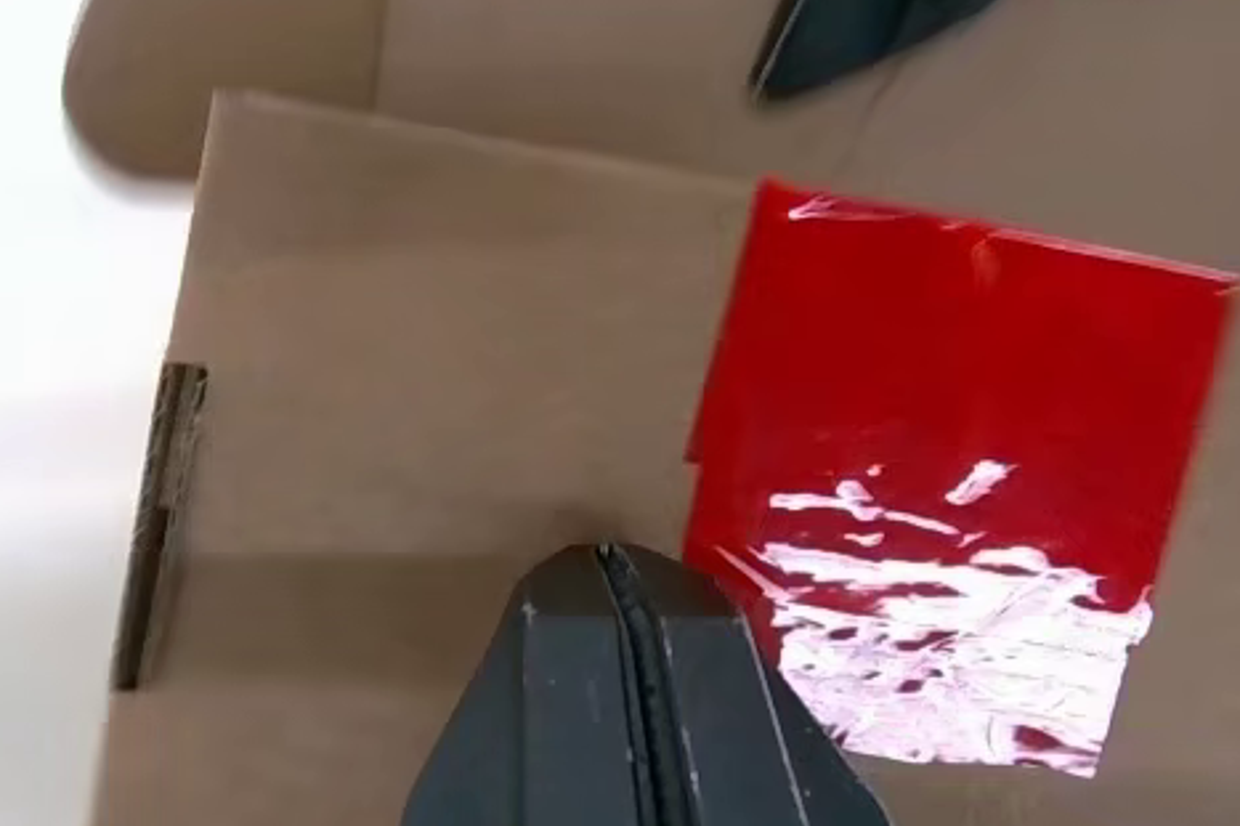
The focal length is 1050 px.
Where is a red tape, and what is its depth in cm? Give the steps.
Location: (943, 431)
Opposite edges: (863, 749), (998, 230)
Span in the image = √((998 − 863)² + (749 − 230)²) = 536 px
Actual span ≈ 5.1 cm
Depth = focal length × actual span / span in the image = 1050 × 5.1 / 536 = 10.0 cm
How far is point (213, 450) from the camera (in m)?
0.103
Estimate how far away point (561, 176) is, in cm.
10.2
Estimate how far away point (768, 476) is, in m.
0.101
